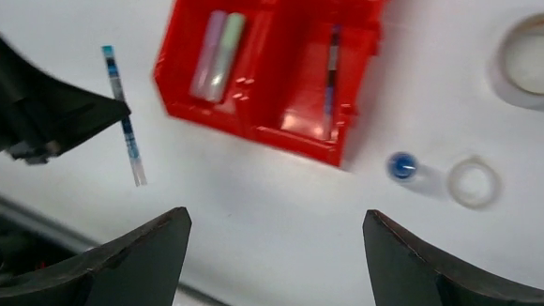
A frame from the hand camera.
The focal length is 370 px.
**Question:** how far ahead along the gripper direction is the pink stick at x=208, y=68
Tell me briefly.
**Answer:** Around 33.5 cm forward.

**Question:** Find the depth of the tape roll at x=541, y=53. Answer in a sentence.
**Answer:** Its depth is about 38.6 cm.

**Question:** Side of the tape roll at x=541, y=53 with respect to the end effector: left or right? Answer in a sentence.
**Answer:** I'd say right.

